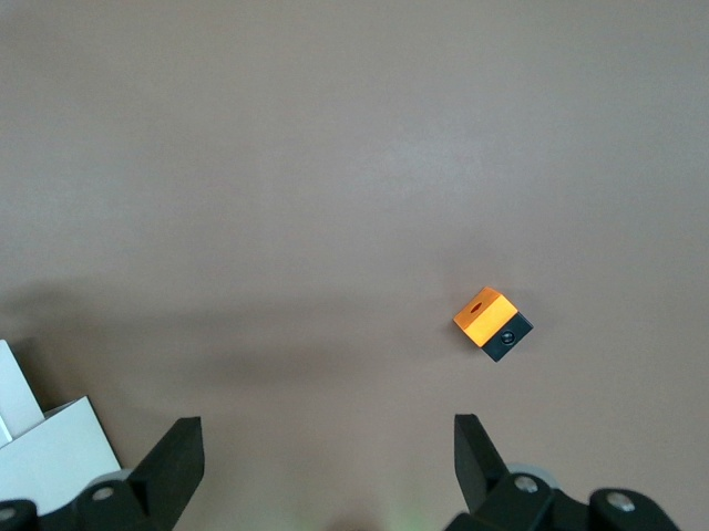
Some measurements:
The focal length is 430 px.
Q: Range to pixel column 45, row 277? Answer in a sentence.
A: The range from the camera to pixel column 45, row 277 is 656 millimeters.
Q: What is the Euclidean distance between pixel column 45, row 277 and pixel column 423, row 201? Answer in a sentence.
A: The segment joining pixel column 45, row 277 and pixel column 423, row 201 has a length of 590 millimeters.
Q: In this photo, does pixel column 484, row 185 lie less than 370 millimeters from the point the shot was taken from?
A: nope
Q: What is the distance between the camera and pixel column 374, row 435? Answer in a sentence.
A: The z-distance from the camera to pixel column 374, row 435 is 675 millimeters.
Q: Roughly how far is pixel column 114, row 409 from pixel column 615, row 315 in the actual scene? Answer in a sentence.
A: As the crow flies, pixel column 114, row 409 to pixel column 615, row 315 is 793 millimeters.
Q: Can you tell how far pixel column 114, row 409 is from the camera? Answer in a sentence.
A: Pixel column 114, row 409 has a depth from the camera of 677 millimeters.
